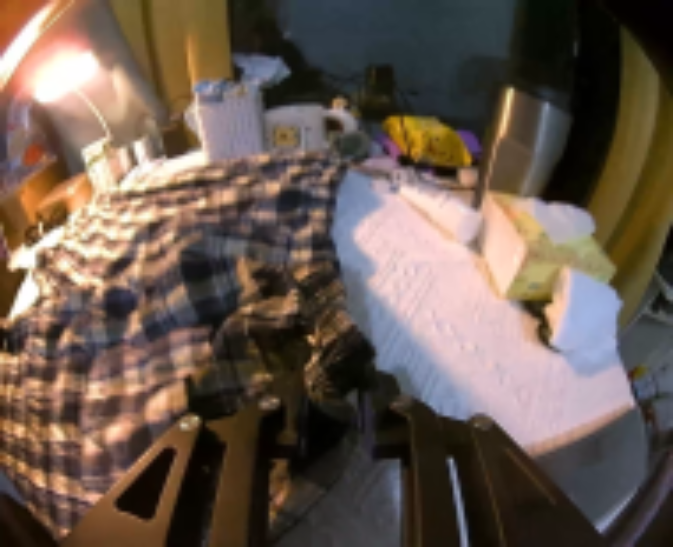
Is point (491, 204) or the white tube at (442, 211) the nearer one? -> point (491, 204)
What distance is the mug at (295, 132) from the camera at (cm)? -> 32.3
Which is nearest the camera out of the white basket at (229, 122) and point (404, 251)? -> point (404, 251)
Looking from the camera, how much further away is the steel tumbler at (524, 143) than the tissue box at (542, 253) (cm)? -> 2.7
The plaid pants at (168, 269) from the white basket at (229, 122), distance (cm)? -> 27.3
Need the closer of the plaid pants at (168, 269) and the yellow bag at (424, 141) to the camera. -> plaid pants
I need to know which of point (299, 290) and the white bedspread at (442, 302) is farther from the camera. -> white bedspread at (442, 302)
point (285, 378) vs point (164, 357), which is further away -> point (164, 357)
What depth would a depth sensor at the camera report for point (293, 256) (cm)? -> 17.0
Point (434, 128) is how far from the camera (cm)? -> 28.8
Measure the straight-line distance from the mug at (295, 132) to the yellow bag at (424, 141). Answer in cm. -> 18.2
